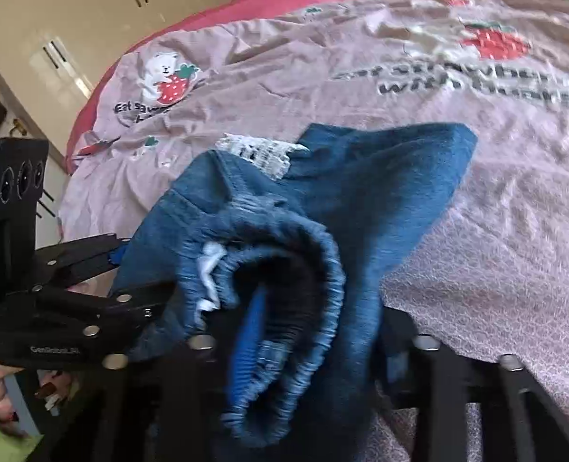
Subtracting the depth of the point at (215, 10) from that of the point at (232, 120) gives -364 mm.
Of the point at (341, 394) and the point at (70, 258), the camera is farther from the point at (70, 258).
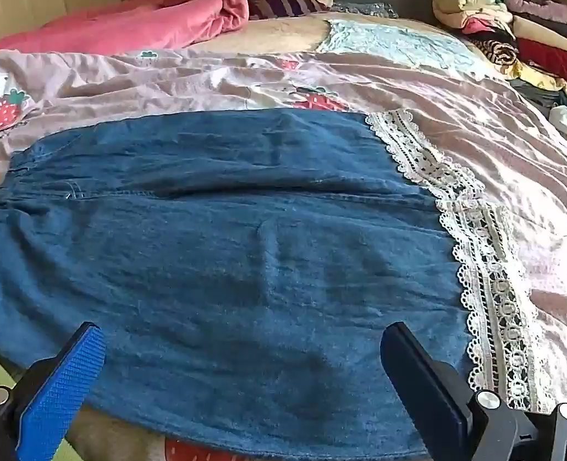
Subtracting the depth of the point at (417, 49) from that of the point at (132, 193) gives -617 mm.
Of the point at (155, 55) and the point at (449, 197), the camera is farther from the point at (155, 55).
